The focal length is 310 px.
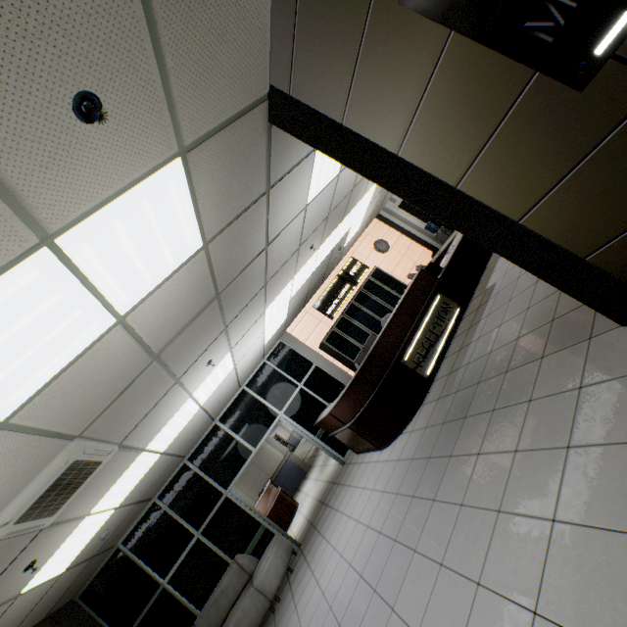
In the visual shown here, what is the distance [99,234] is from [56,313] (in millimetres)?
583

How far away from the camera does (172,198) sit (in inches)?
91.0

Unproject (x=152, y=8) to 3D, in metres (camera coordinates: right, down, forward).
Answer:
(-0.77, -1.46, 1.50)

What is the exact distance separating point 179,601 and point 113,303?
7.18m

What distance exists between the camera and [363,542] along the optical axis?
13.7ft

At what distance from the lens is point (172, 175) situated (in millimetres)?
2191

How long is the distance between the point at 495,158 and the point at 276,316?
5.72 metres

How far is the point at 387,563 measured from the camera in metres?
3.33

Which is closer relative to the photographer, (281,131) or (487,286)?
(281,131)

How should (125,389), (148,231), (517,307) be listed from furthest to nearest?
(517,307)
(125,389)
(148,231)

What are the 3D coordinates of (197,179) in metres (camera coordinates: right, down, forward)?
(-0.90, -1.03, 2.42)

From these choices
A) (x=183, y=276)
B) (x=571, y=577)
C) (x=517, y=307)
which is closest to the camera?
(x=571, y=577)

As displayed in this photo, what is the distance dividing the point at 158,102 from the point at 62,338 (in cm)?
166

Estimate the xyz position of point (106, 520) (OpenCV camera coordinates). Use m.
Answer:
(-3.41, 3.41, 5.16)

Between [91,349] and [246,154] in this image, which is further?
[246,154]

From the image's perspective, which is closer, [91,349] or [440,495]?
[91,349]

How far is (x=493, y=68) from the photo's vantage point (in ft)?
5.64

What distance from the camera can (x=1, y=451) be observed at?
228 cm

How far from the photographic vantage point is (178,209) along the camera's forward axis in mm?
2432

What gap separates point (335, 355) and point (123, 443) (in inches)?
226

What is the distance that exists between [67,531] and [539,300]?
662 centimetres

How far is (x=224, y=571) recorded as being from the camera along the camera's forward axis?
6648mm

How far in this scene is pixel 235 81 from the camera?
2.20m
